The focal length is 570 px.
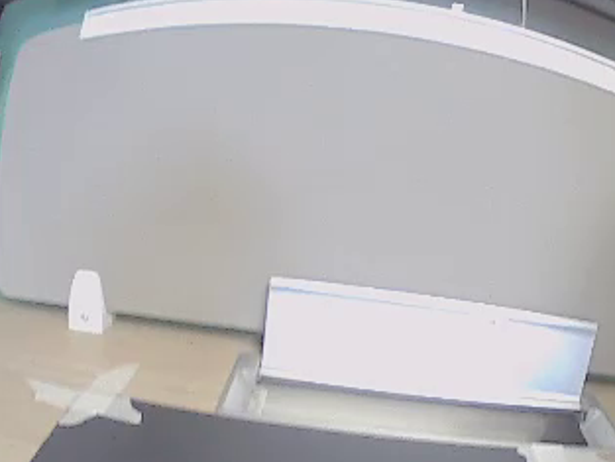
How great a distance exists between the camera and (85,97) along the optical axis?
483 millimetres

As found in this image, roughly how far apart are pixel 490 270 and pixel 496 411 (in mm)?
135

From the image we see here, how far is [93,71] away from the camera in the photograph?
475mm

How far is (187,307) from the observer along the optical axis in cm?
53.0

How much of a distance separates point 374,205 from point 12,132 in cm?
40.6

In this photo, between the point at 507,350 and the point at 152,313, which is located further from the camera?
the point at 152,313

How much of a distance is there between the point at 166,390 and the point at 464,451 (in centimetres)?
24.2

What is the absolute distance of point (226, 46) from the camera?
1.513 ft

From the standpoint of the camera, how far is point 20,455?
0.31m

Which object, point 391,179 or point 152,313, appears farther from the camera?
point 152,313

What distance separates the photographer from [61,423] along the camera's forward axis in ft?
1.16

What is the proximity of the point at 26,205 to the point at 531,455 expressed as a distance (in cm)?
54.8

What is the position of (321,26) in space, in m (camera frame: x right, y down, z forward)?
(0.008, -0.187, 0.450)

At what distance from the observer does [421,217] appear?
48.4 centimetres

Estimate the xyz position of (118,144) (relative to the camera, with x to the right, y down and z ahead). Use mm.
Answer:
(-183, -92, 493)

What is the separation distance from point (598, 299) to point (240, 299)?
34.9 centimetres

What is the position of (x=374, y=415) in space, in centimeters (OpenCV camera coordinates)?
(5.8, 16.0, 46.7)

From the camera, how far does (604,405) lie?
0.46m

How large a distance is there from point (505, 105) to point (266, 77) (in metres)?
0.21

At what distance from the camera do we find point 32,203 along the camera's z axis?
519mm

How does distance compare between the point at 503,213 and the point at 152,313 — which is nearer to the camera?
the point at 503,213
